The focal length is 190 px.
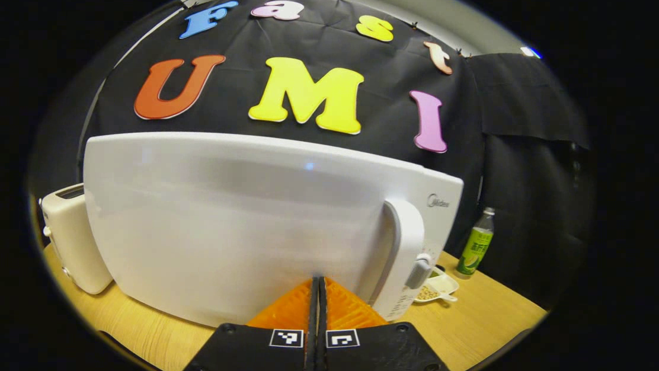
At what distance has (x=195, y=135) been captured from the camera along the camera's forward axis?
0.096m

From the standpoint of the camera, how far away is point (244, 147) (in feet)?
0.342

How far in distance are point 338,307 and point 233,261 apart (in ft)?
0.269

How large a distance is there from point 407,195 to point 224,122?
49.7 cm

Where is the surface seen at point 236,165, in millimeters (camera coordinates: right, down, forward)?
(-56, -15, 105)

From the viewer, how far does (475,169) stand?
2.203ft

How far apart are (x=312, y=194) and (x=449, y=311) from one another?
13.50 inches

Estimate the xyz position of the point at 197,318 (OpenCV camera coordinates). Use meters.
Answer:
(-0.139, 0.157, 0.112)

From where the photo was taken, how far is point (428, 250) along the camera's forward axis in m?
0.157

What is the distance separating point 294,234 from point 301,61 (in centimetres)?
61.6

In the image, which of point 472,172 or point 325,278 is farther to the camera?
point 472,172

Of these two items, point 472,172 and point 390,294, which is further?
point 472,172

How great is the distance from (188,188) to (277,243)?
0.075m

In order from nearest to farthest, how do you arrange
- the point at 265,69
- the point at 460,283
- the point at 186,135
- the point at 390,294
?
the point at 186,135
the point at 390,294
the point at 460,283
the point at 265,69

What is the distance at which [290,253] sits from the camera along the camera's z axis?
12.3cm

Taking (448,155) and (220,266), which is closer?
(220,266)

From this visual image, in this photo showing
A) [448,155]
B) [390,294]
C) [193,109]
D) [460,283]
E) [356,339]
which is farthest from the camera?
[448,155]

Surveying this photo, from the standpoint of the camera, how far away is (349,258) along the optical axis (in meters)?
0.135

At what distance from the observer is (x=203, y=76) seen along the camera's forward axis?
0.381 meters

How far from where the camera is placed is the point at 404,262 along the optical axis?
116 mm

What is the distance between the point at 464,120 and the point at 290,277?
36.65 inches

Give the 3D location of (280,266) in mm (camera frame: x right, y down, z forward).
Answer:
(-35, 67, 123)

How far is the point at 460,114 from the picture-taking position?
644 mm
